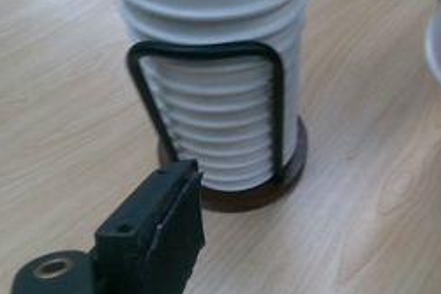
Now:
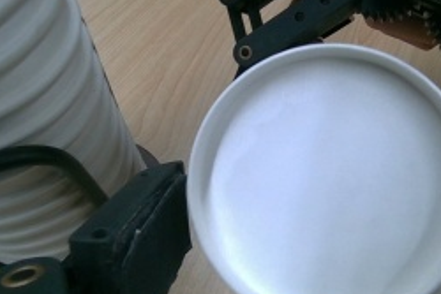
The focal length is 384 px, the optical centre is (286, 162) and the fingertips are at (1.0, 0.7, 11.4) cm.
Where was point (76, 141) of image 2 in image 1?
[286, 52]
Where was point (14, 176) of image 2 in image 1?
[242, 65]
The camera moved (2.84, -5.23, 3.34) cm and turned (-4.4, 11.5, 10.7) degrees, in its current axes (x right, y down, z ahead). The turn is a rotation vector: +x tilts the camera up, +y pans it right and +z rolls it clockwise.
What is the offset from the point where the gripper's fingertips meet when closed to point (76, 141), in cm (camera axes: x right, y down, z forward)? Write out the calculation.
In image 1: (286, 52)
Lens distortion: small
Without the rotation = (286, 52) rotated by (4.4, -11.5, -10.7) degrees = (183, 25)
Parallax in y = 25 - 141 = -116 px
Pixels from centre = 25 - 162 = -137 px
Depth = (focal length × move down - pixels from centre × move ahead) / parallax = (384 × (-5.23) - (-137) × 3.34) / (-116) = (-2008.32 - (-457.58)) / (-116) = -1550.74 / (-116) = 13.4 cm
Right of the camera = (x - centre x) × depth / focal length = (76 - 286) × 13.4 / 384 = -7.3 cm
Down from the camera = (y - centre y) × depth / focal length = (141 - 162) × 13.4 / 384 = -0.7 cm
Offset = (right, down, depth) - fingertips = (-7.3, -0.7, 13.4) - (1.0, 0.7, 11.4) = (-8.3, -1.4, 2.0) cm
Is that point where the fingertips would close? no
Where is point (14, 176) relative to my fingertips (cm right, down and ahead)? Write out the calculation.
In image 1: (242, 65)
Lens distortion: small
Without the rotation = (242, 65) rotated by (4.4, -11.5, -10.7) degrees = (138, 45)
Parallax in y = 45 - 176 = -131 px
Pixels from centre = 45 - 162 = -117 px
Depth = (focal length × move down - pixels from centre × move ahead) / parallax = (384 × (-5.23) - (-117) × 3.34) / (-131) = (-2008.32 - (-390.78)) / (-131) = -1617.54 / (-131) = 12.3 cm
Right of the camera = (x - centre x) × depth / focal length = (14 - 286) × 12.3 / 384 = -8.7 cm
Down from the camera = (y - centre y) × depth / focal length = (176 - 162) × 12.3 / 384 = 0.4 cm
Offset = (right, down, depth) - fingertips = (-8.7, 0.4, 12.3) - (1.0, 0.7, 11.4) = (-9.7, -0.3, 0.9) cm
Is that point where the fingertips would close? no
